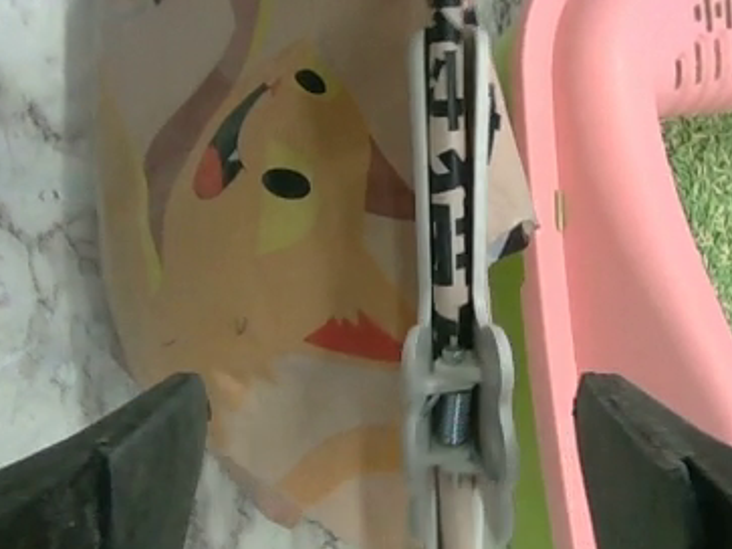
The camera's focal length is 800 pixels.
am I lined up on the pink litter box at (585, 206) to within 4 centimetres No
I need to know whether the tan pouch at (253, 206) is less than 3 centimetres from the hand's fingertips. No
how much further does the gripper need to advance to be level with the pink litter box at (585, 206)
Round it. 11 centimetres
